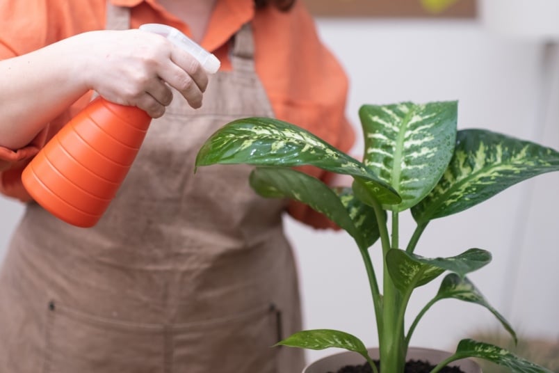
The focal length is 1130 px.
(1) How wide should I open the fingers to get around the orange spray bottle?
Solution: roughly 2.8 in
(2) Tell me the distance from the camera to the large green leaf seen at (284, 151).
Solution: Approximately 37.9 in.
